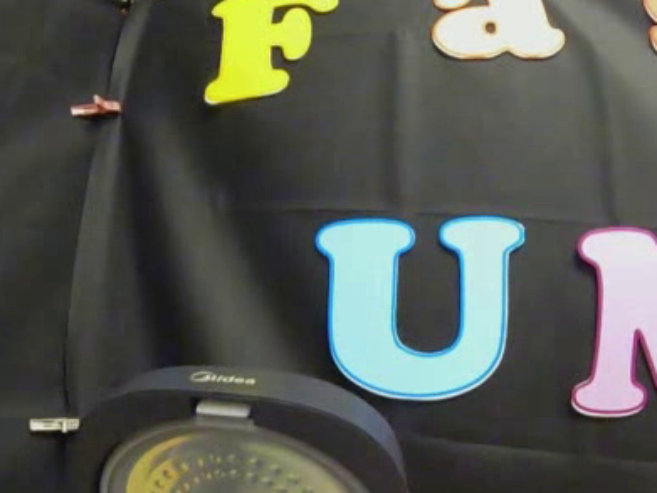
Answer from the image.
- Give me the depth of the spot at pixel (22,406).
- Close to 84.2 cm.
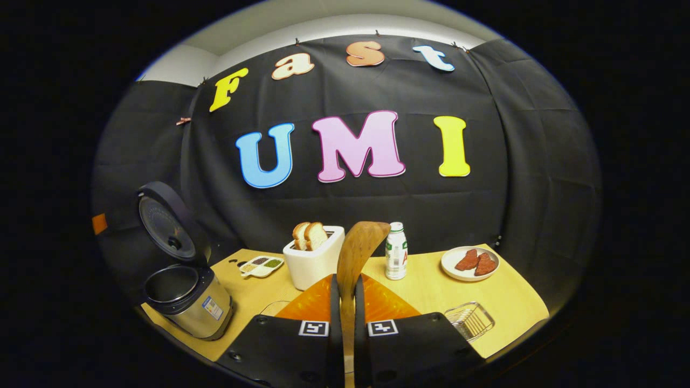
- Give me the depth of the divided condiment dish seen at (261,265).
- Close to 54.7 cm.
